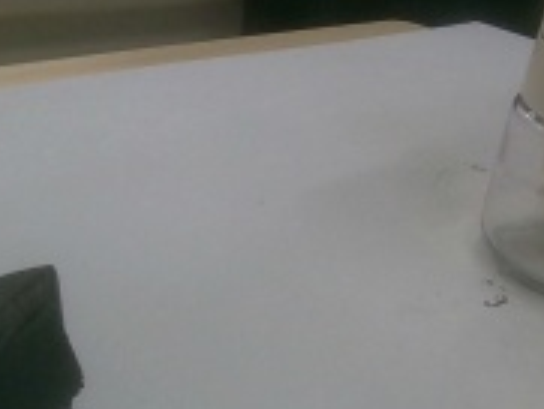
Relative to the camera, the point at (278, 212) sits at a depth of 30 cm.
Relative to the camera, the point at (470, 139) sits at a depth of 41 cm.
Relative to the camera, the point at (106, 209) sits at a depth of 29 cm.
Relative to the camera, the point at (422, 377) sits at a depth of 21 cm.
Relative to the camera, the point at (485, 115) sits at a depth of 45 cm.
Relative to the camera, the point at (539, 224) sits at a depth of 26 cm.
